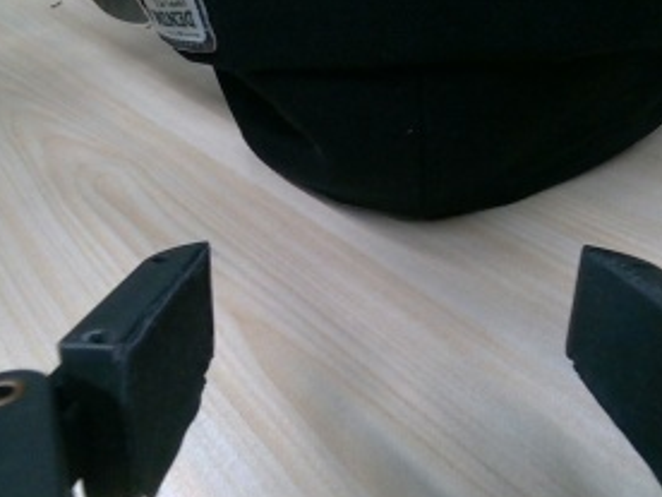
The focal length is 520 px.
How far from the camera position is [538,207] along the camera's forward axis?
0.155 meters

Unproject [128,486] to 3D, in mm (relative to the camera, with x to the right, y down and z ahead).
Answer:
(-25, 30, 66)

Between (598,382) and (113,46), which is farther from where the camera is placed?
(113,46)

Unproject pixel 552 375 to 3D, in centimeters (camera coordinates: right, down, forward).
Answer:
(5.3, 3.1, 12.5)

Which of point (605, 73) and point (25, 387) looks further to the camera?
point (605, 73)

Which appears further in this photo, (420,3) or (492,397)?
(492,397)

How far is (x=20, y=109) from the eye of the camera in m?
0.272

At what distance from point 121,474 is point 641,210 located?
14.5cm

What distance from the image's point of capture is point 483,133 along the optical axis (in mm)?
129

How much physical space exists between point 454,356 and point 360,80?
2.85 inches

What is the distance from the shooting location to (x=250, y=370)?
146mm

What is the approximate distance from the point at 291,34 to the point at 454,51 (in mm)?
35

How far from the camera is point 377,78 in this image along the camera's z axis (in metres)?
0.118

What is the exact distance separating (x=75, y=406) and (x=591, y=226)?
0.448 feet

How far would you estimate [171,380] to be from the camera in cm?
7.4

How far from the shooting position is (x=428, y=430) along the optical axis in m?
0.125

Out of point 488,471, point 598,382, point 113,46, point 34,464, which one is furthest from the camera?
point 113,46

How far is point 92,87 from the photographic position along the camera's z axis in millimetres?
267

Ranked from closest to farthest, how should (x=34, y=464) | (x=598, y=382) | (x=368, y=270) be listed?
1. (x=34, y=464)
2. (x=598, y=382)
3. (x=368, y=270)

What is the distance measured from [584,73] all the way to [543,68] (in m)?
0.011

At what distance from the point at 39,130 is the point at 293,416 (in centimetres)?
20.4

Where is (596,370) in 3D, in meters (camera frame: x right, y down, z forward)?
(0.045, 0.021, 0.089)

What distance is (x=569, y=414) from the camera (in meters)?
0.119
